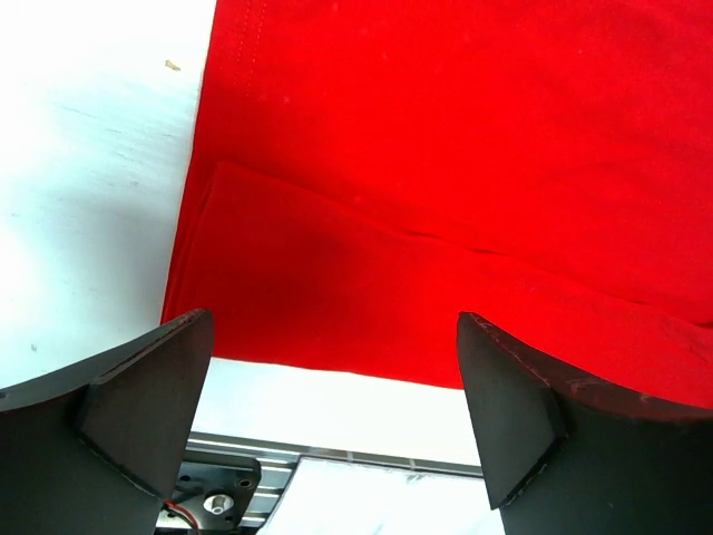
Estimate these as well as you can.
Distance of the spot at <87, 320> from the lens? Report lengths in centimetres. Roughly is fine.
Approximately 23 cm
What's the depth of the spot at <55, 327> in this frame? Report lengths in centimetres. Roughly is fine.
Approximately 23 cm
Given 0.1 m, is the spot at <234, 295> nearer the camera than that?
No
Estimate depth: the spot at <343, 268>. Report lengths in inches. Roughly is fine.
Approximately 9 in
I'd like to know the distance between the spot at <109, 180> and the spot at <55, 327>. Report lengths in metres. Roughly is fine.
Approximately 0.09 m
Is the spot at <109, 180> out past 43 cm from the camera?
No
